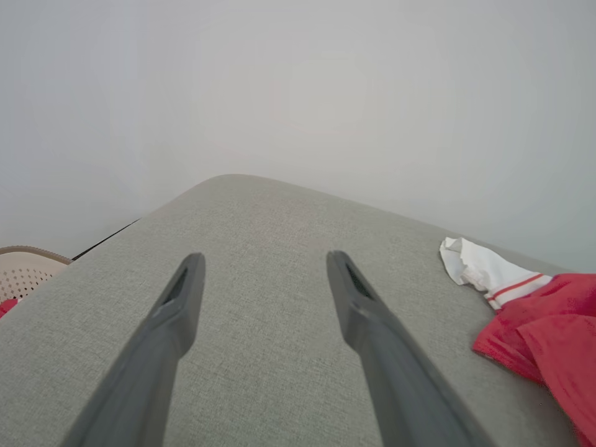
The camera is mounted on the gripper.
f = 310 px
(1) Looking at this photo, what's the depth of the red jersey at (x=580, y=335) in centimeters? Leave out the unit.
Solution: 25.4
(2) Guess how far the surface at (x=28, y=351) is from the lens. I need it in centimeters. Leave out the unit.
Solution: 21.3
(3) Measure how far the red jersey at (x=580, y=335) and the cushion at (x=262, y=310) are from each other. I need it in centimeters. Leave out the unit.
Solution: 25.6
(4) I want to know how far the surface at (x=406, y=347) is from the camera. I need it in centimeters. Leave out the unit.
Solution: 6.8
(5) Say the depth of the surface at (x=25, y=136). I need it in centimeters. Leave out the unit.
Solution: 51.4
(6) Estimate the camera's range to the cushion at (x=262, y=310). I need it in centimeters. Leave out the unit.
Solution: 28.1
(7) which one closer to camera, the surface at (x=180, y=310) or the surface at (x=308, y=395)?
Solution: surface at (x=180, y=310)
